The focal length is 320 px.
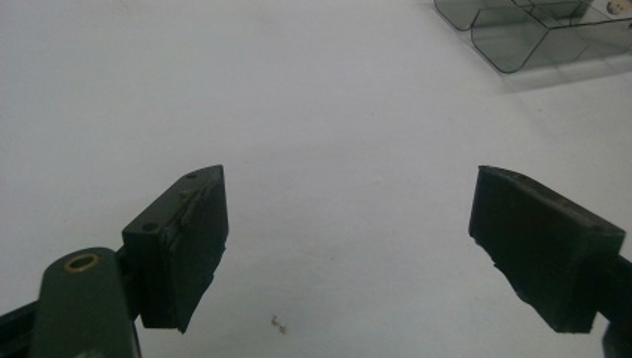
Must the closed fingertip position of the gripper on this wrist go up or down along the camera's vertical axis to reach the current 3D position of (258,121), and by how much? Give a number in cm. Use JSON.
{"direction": "up", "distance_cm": 3.7}

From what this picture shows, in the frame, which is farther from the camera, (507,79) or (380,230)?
(507,79)

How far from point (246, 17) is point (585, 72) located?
0.950 ft

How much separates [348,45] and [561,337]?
226 mm

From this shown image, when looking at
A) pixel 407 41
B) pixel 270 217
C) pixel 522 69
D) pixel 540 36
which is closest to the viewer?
pixel 270 217

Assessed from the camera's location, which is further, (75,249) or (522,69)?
(522,69)

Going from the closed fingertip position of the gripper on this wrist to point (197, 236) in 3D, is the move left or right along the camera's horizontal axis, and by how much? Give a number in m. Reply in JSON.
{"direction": "left", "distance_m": 0.038}

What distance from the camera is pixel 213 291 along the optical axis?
0.139m

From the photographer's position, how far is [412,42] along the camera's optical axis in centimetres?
27.0

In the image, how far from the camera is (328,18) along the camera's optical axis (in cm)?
27.6

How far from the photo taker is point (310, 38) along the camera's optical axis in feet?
0.839

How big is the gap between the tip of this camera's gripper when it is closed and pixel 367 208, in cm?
6.4

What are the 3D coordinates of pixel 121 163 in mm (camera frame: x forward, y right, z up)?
(170, -103, 8)

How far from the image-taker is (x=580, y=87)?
10.24 inches

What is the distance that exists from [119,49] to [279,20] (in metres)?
0.121

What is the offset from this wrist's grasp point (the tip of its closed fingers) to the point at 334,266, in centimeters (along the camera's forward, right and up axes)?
(4.0, -0.1, -3.9)

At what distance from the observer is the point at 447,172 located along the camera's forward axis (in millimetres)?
192

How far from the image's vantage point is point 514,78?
0.257m

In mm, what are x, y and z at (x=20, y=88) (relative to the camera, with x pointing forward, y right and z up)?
(192, -177, 54)

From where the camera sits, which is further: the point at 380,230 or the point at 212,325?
the point at 380,230

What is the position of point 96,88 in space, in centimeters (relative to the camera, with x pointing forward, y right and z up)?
(19.8, -13.6, 5.6)

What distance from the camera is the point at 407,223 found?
0.554ft

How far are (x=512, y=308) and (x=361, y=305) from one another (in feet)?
0.233

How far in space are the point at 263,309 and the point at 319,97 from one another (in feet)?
0.453

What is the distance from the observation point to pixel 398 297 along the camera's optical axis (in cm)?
14.6

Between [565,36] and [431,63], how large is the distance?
0.295ft

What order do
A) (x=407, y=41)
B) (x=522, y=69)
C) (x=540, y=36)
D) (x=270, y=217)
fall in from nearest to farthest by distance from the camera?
(x=270, y=217), (x=540, y=36), (x=522, y=69), (x=407, y=41)
